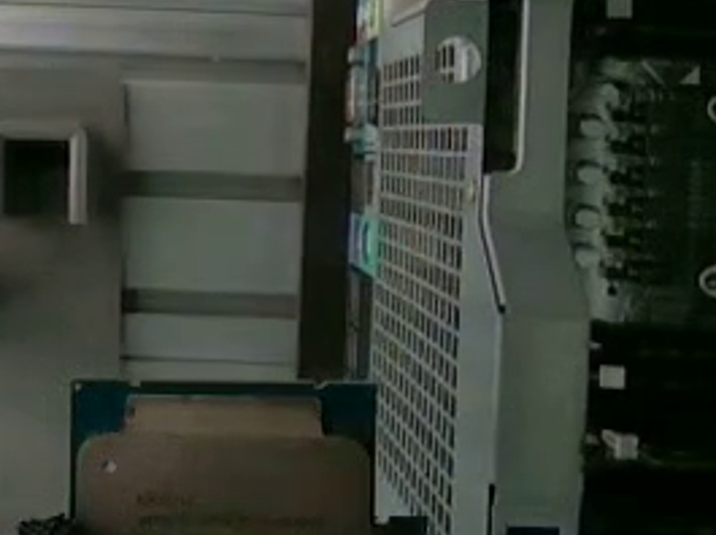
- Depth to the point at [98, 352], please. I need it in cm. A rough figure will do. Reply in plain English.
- About 36 centimetres from the camera.
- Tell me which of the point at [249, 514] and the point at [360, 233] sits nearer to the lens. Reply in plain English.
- The point at [249, 514] sits closer.
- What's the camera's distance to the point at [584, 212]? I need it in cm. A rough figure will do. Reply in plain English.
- Roughly 36 centimetres from the viewpoint.
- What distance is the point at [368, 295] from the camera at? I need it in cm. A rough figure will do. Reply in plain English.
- 32 centimetres from the camera.
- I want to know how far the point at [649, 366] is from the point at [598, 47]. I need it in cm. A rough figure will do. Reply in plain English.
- Just about 10 centimetres.
